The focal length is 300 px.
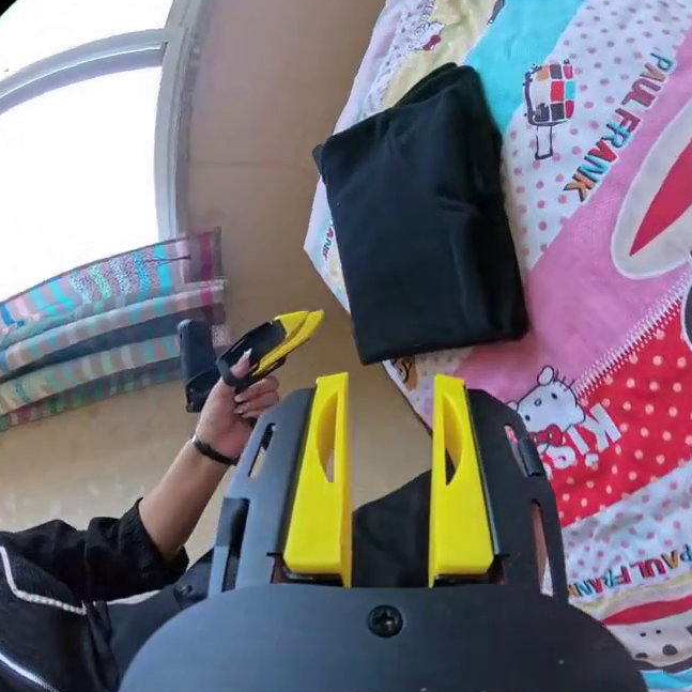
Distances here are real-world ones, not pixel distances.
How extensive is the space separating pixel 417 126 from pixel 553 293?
244 millimetres

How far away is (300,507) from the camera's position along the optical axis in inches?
2.63

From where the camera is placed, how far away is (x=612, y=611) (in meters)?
0.14

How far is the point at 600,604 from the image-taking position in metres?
0.15

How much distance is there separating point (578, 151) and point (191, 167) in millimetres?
924

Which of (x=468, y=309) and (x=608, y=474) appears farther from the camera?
(x=468, y=309)

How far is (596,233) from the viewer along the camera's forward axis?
7.26 inches

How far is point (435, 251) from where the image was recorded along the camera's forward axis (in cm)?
31.2

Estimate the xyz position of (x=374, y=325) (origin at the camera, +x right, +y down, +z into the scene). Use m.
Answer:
(0.039, -0.028, 0.408)

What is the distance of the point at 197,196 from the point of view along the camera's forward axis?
0.80m

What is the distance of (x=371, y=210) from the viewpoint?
38.3 centimetres

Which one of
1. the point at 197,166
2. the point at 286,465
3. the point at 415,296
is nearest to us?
the point at 286,465

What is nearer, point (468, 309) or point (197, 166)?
point (468, 309)

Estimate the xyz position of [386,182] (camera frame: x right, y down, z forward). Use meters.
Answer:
(0.046, -0.210, 0.353)

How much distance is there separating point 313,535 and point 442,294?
0.30m

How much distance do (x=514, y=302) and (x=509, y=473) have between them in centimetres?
24.5

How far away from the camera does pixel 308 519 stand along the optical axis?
0.209ft

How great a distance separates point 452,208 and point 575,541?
1.213 feet

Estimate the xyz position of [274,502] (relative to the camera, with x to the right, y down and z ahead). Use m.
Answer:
(-0.020, 0.039, 0.069)

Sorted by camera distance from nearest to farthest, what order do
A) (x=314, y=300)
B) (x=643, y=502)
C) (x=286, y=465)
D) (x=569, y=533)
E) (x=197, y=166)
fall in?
(x=286, y=465) → (x=643, y=502) → (x=569, y=533) → (x=197, y=166) → (x=314, y=300)

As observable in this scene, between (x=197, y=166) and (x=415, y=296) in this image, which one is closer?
(x=415, y=296)

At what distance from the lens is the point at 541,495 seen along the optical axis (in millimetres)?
60

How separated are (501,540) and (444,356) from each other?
328 mm
